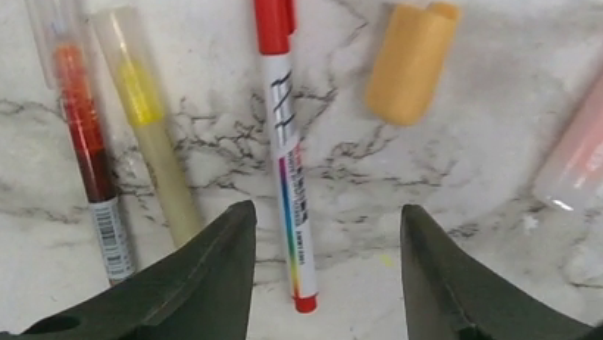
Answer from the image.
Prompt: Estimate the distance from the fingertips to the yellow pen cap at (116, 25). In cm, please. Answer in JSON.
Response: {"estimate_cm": 10.4}

